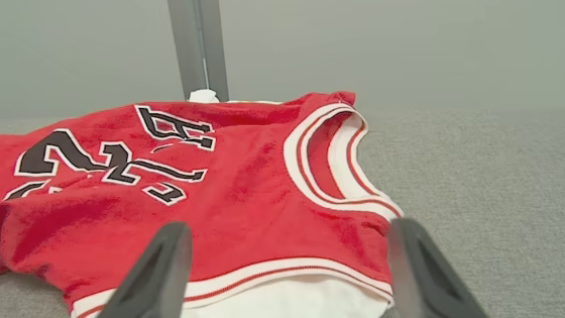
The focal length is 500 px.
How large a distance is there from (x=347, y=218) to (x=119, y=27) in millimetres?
522

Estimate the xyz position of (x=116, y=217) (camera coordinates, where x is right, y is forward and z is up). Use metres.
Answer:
(-0.097, 0.287, -0.035)

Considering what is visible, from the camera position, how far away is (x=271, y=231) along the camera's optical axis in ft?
0.902

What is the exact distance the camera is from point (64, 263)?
0.837ft

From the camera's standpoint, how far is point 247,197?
31.2 centimetres

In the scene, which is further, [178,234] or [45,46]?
[45,46]

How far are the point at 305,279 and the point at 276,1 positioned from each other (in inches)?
19.99

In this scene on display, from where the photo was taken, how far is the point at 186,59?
27.65 inches

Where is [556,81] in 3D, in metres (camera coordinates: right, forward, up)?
(0.382, 0.709, 0.108)

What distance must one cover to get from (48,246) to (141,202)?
5.7 centimetres

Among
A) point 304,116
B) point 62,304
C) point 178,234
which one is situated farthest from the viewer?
point 304,116

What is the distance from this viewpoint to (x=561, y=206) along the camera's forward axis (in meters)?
0.323

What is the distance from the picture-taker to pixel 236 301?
0.237 metres

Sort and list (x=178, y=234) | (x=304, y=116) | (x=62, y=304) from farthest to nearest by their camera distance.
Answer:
1. (x=304, y=116)
2. (x=62, y=304)
3. (x=178, y=234)

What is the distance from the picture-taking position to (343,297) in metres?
0.233

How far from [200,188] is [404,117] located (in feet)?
0.672

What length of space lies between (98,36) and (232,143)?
423 millimetres

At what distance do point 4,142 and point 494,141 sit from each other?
38.4 cm

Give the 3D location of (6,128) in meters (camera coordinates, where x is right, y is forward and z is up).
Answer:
(-0.257, 0.456, 0.028)

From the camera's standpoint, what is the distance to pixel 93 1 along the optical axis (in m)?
0.669

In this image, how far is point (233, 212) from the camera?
29.5 cm

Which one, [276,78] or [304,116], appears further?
[276,78]

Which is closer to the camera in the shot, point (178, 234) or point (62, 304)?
point (178, 234)
